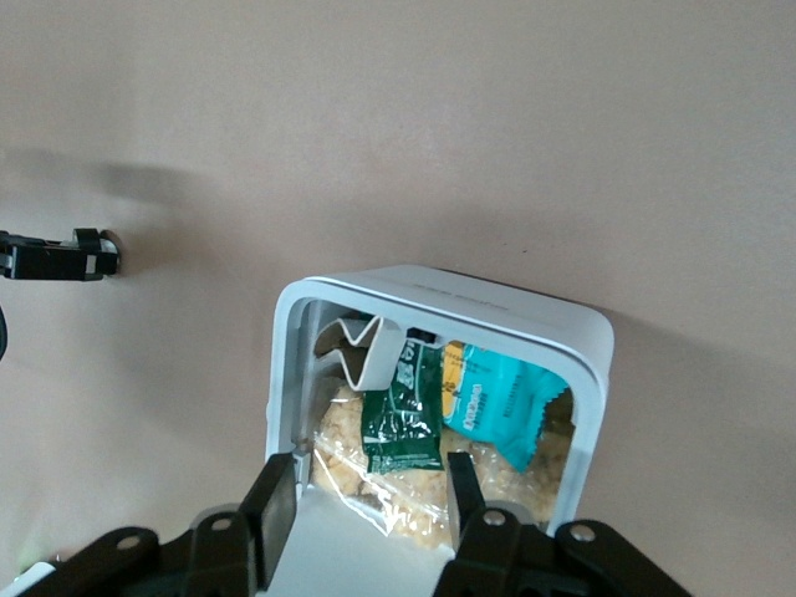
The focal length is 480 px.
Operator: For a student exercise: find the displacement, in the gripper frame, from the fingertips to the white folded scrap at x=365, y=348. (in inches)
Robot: 0.2 inches to the left / 1.2 inches up / 2.6 inches forward
